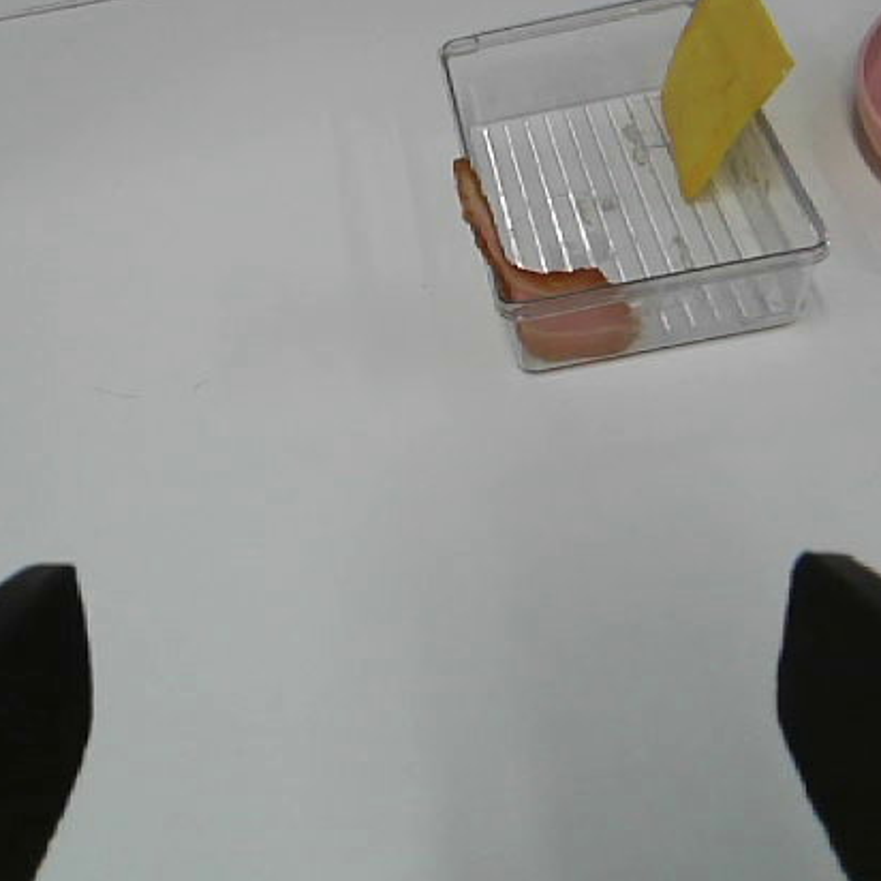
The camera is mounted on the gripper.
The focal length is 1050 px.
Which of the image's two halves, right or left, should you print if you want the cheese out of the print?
Left

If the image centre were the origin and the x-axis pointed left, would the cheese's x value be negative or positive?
Negative

